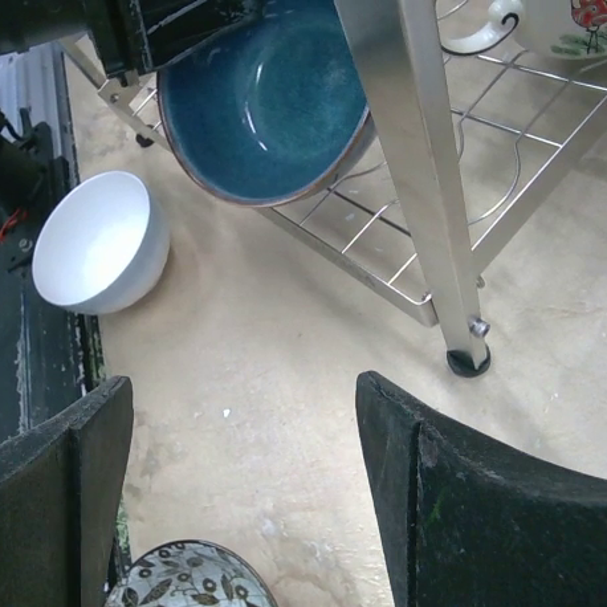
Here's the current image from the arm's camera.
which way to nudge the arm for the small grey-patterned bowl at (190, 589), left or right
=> left
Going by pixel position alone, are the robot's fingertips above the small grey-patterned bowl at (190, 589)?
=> yes
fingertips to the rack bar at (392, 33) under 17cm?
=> yes
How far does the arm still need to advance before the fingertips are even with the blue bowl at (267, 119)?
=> roughly 22.6cm
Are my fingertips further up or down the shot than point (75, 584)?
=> up
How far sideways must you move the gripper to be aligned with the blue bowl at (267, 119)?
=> right: 1.6cm
